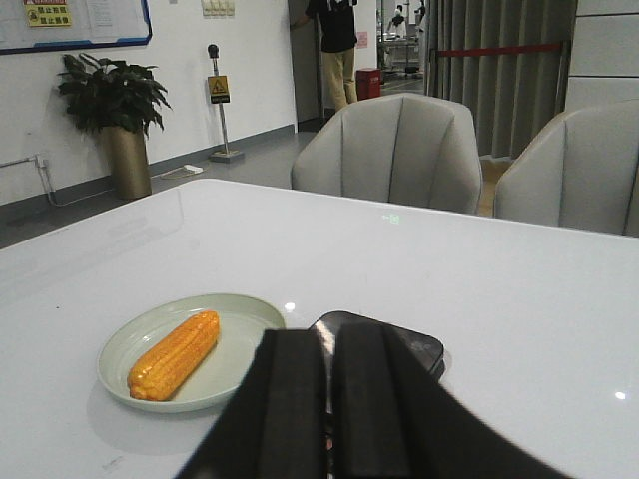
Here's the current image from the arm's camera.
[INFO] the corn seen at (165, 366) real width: 0.044 m
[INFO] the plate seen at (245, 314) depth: 0.598 m
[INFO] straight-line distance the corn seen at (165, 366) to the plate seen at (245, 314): 0.144 m
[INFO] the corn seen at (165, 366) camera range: 0.468 m
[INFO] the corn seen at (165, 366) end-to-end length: 0.126 m
